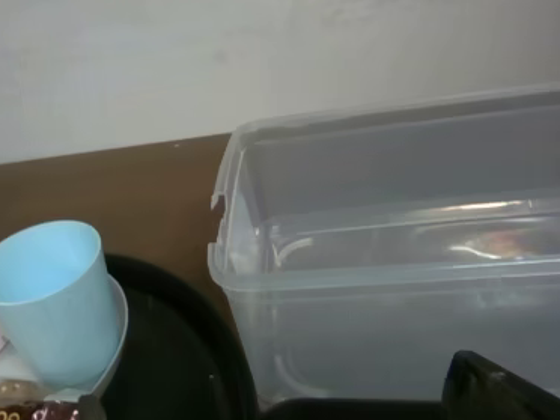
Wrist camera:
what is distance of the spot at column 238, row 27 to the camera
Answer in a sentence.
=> Seen from the camera, the spot at column 238, row 27 lies at a depth of 55.8 centimeters.
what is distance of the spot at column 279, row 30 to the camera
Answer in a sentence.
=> Seen from the camera, the spot at column 279, row 30 lies at a depth of 56.3 centimeters.
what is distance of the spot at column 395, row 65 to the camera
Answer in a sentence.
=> Seen from the camera, the spot at column 395, row 65 lies at a depth of 59.0 centimeters.
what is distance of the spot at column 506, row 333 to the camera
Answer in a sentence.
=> Seen from the camera, the spot at column 506, row 333 lies at a depth of 23.9 centimeters.
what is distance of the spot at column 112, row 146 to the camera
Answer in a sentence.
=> Seen from the camera, the spot at column 112, row 146 lies at a depth of 63.3 centimeters.
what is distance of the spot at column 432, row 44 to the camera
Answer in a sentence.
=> Seen from the camera, the spot at column 432, row 44 lies at a depth of 57.8 centimeters.
